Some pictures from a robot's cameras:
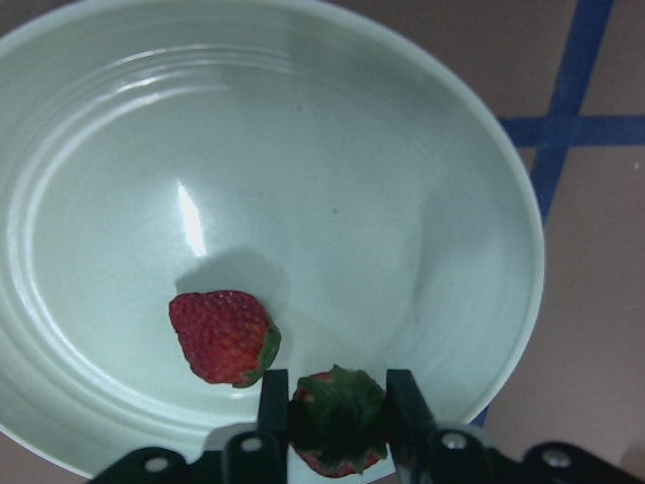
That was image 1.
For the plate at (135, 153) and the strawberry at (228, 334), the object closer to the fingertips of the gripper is the strawberry.
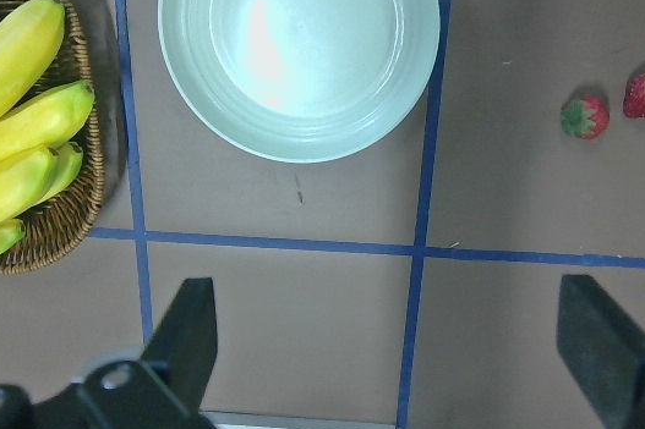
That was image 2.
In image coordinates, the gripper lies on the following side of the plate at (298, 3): right.
